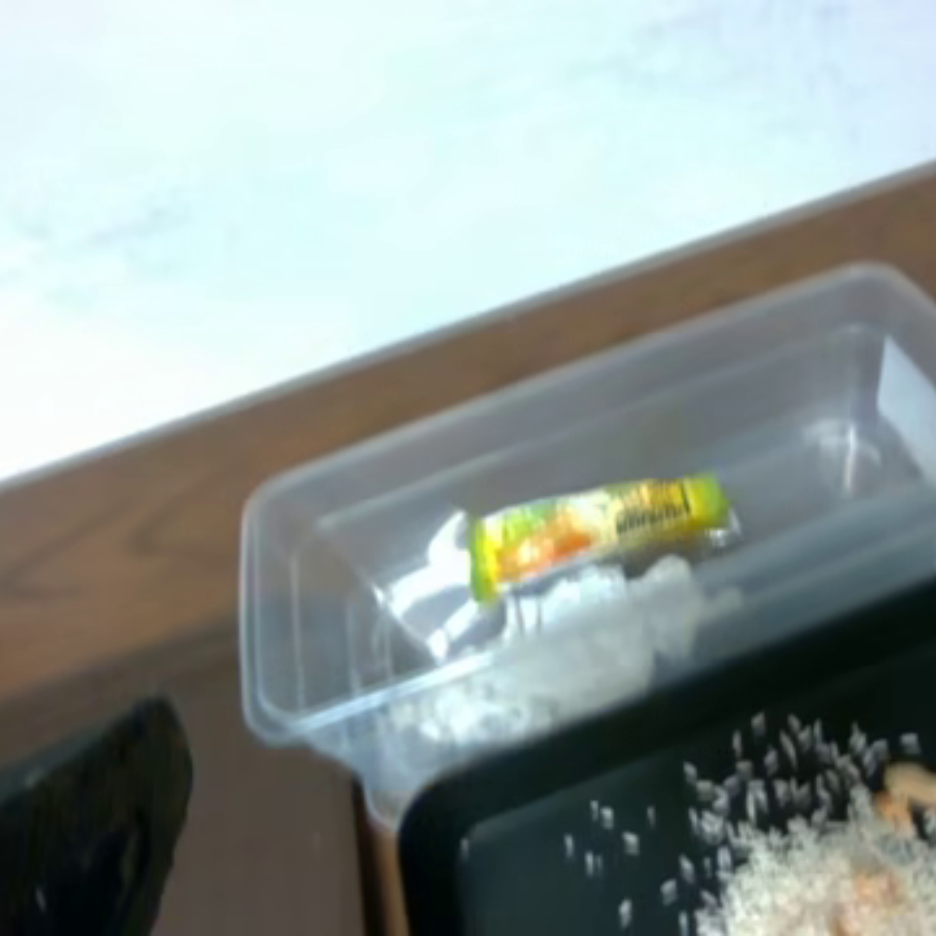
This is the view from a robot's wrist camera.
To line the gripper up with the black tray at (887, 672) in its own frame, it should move 129 millimetres right and 167 millimetres down.
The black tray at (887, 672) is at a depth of 372 millimetres.
